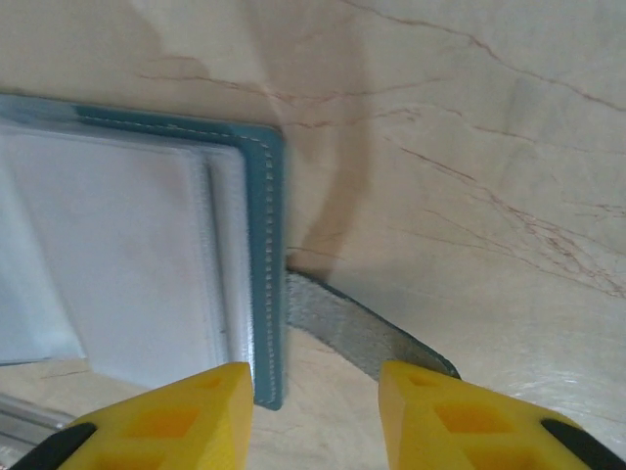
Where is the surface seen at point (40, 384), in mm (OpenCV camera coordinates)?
(-139, 77, 197)

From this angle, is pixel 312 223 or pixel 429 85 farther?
pixel 312 223

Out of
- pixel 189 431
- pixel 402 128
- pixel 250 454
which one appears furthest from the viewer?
pixel 250 454

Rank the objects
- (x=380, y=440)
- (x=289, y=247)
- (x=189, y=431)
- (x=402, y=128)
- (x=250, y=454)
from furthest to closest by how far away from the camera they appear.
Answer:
(x=250, y=454) → (x=380, y=440) → (x=289, y=247) → (x=402, y=128) → (x=189, y=431)

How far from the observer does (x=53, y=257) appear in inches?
4.59

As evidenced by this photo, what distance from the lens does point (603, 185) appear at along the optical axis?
0.253 feet

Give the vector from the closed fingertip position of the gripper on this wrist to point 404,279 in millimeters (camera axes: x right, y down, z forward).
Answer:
(24, -24, 9)

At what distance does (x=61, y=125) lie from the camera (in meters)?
0.097

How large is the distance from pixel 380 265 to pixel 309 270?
0.020m

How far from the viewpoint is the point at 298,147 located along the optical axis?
0.091 m

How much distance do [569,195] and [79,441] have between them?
3.96 inches

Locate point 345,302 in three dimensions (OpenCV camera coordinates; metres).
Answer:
(0.010, 0.018, 0.108)

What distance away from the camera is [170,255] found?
104 mm

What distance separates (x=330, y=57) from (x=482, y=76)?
0.030 metres

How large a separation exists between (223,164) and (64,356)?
12.1 centimetres

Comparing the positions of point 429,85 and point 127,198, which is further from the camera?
point 127,198

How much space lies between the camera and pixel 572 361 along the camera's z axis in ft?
0.330

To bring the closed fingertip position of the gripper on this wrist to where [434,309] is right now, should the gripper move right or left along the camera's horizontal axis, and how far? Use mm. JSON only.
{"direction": "right", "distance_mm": 33}

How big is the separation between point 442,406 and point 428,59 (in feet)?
0.214

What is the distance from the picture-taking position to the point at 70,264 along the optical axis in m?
0.116

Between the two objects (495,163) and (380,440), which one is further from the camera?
(380,440)

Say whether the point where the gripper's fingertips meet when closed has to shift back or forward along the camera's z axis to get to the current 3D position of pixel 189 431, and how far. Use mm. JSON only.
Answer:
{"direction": "back", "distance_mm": 32}

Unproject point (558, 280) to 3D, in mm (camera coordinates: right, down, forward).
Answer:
(59, 10, 90)

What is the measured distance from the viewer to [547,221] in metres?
0.084

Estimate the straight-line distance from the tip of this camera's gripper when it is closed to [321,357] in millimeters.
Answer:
34

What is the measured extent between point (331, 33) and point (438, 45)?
21 mm

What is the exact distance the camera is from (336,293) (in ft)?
0.358
